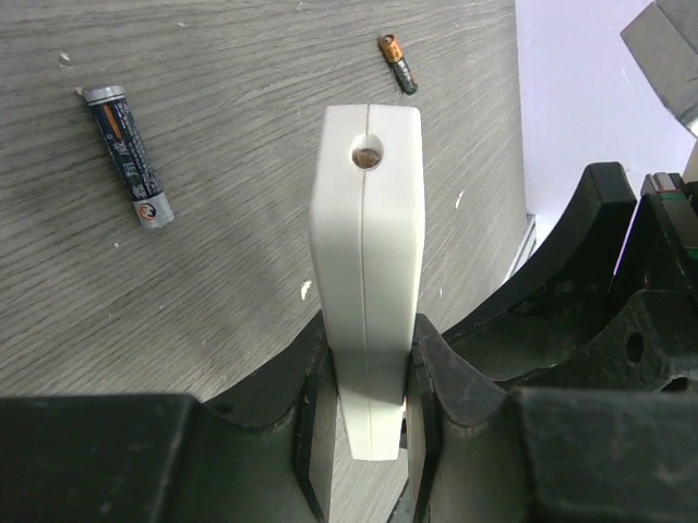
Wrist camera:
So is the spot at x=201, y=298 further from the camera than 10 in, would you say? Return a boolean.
False
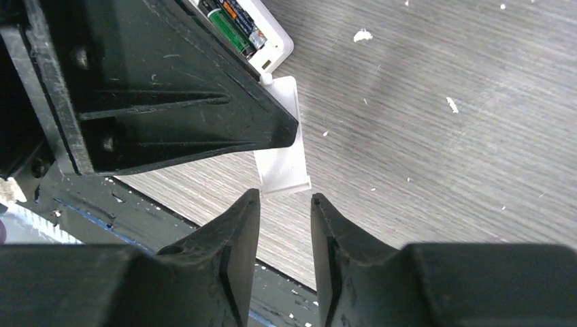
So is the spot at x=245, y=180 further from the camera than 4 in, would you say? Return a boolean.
True
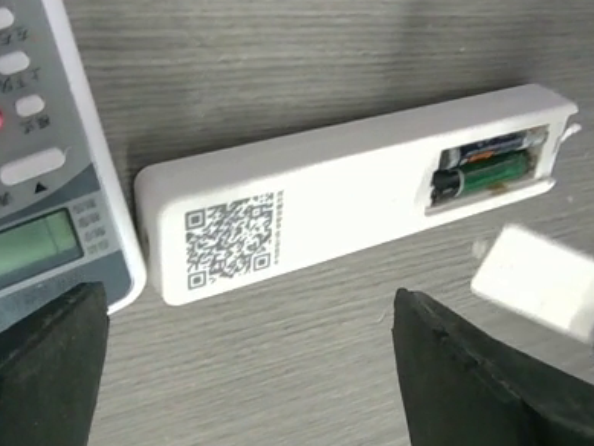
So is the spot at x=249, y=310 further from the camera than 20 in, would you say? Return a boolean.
False
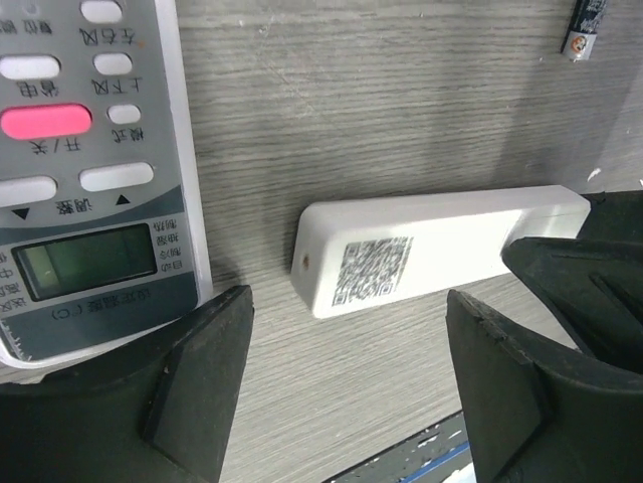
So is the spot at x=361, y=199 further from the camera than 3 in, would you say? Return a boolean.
True
